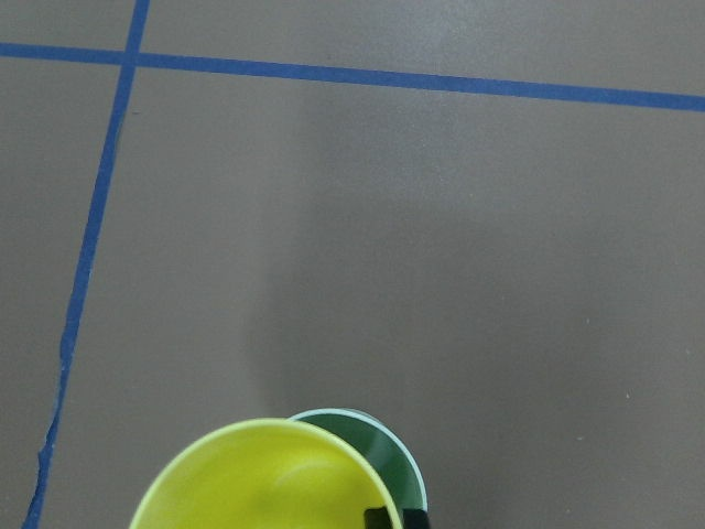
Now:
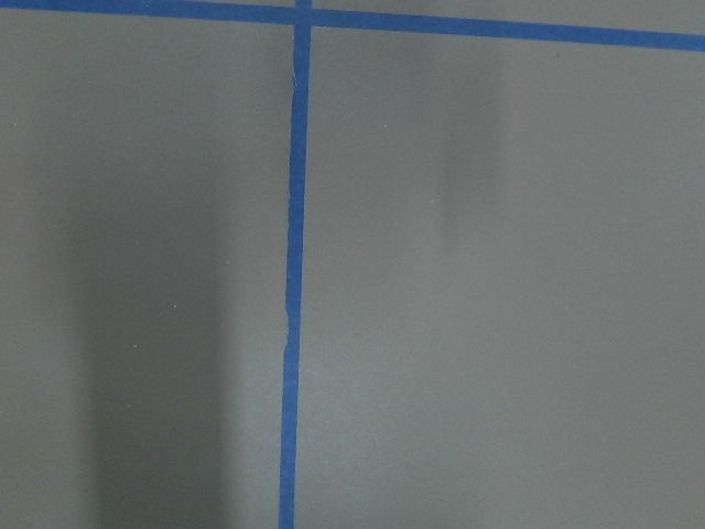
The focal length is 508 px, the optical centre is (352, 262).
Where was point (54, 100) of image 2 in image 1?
[511, 176]
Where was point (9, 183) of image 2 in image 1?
[459, 251]
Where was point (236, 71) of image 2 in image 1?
[694, 157]
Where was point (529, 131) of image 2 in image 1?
out of view
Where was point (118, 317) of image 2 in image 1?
[561, 402]
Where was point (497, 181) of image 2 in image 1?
out of view
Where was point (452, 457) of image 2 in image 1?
out of view
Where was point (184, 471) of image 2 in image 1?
out of view
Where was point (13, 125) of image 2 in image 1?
[469, 196]
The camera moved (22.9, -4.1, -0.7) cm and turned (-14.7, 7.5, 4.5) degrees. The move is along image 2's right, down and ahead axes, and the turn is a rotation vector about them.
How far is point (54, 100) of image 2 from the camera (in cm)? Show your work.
Same point in image 1: (511, 176)
Lens distortion: small
Without the rotation = (511, 176) rotated by (14.7, -7.5, -4.5) degrees = (437, 27)
Disparity in x = 437 - 54 = 383 px
Pixels from centre = 437 - 352 = 85 px
Depth = (focal length * move right - pixels from centre * move ahead) / disparity = (508 * 22.9 - 85 * (-0.7)) / 383 = (11633.2 - (-59.5)) / 383 = 11692.7 / 383 = 30.5 cm
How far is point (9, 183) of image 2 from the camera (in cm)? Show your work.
Same point in image 1: (459, 251)
Lens distortion: small
Without the rotation = (459, 251) rotated by (14.7, -7.5, -4.5) degrees = (387, 112)
Disparity in x = 387 - 9 = 378 px
Pixels from centre = 387 - 352 = 35 px
Depth = (focal length * move right - pixels from centre * move ahead) / disparity = (508 * 22.9 - 35 * (-0.7)) / 378 = (11633.2 - (-24.5)) / 378 = 11657.7 / 378 = 30.8 cm
